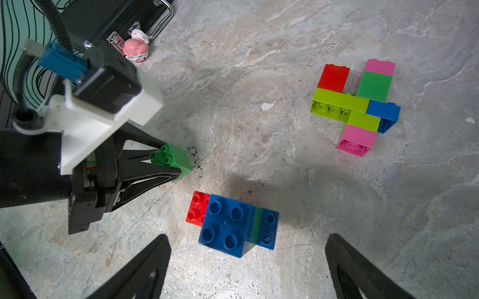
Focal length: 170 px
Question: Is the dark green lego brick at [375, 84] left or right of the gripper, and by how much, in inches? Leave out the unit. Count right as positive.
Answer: 6.6

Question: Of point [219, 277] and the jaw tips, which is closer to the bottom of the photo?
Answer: point [219, 277]

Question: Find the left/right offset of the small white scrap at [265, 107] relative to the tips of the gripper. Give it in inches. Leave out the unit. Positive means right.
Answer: 1.3

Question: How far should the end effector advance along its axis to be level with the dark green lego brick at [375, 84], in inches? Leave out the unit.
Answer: 6.7

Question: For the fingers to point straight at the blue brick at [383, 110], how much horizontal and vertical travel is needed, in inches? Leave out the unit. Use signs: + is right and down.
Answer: 6.6, -1.3

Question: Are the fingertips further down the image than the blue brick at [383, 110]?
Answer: yes

